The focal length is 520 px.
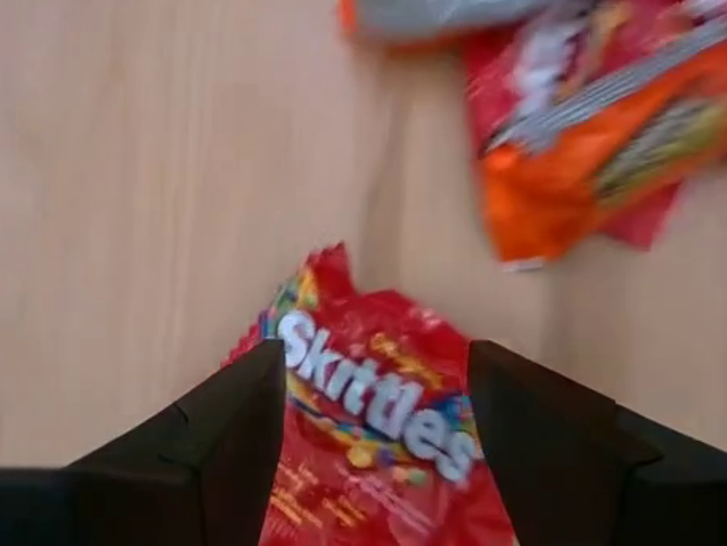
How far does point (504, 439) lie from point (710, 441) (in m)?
0.073

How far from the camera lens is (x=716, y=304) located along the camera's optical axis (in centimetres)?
13.6

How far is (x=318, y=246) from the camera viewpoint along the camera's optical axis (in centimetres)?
14.2

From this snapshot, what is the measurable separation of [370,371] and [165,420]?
65mm

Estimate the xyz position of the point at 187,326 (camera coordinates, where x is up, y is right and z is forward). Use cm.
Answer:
(-1.5, -4.9, 14.0)

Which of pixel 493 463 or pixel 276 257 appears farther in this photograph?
pixel 276 257

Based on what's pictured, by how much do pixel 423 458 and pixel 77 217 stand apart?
116 mm

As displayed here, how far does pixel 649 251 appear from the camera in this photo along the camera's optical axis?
13.8cm

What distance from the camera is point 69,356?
140 mm

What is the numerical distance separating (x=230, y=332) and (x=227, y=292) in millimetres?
11

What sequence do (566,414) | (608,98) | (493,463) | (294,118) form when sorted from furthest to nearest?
1. (294,118)
2. (608,98)
3. (493,463)
4. (566,414)

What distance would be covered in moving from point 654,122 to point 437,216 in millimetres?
55

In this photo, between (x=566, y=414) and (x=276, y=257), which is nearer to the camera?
(x=566, y=414)

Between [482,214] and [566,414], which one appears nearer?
[566,414]

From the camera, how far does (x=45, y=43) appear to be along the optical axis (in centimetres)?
15.4

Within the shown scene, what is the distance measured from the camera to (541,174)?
127mm

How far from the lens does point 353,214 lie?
14.3 cm

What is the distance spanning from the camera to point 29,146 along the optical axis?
149mm

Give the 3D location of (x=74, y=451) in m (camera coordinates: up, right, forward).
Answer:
(-0.048, -0.079, 0.136)

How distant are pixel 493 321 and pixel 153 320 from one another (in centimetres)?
9.2

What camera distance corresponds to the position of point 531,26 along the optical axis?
13.0cm

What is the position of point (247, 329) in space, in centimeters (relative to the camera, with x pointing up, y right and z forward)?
(-1.5, -3.1, 13.9)

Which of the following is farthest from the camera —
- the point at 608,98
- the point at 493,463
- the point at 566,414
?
the point at 608,98
